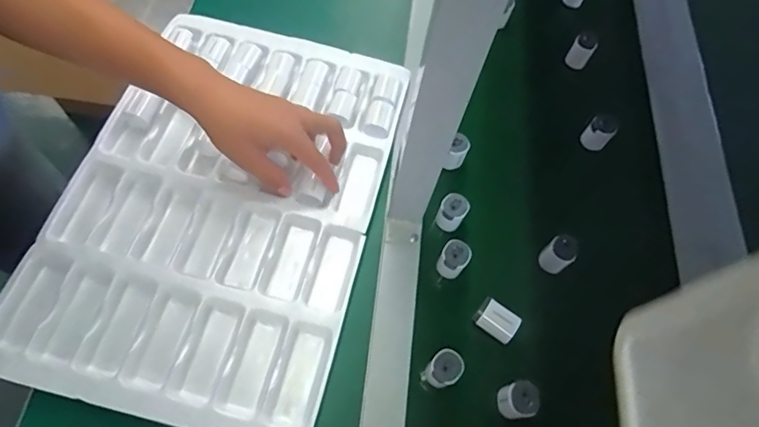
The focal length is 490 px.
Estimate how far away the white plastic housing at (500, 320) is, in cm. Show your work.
Endpoints: (479, 307), (515, 333)
Real size ~ 4.7 cm
Apparent size = sqrt((515 - 479)**2 + (333 - 307)**2) = 44 px
Depth = focal length * real size / apparent size = 490 * 4.7 / 44 = 52.3 cm
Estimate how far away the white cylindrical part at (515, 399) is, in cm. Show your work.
Endpoints: (496, 399), (540, 399)
Real size ~ 4.1 cm
Apparent size = 540 - 496 = 44 px
Depth = focal length * real size / apparent size = 490 * 4.1 / 44 = 45.7 cm
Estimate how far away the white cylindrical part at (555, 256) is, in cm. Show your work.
Endpoints: (543, 270), (575, 238)
Real size ~ 5.0 cm
Apparent size = sqrt((575 - 543)**2 + (270 - 238)**2) = 45 px
Depth = focal length * real size / apparent size = 490 * 5.0 / 45 = 54.4 cm
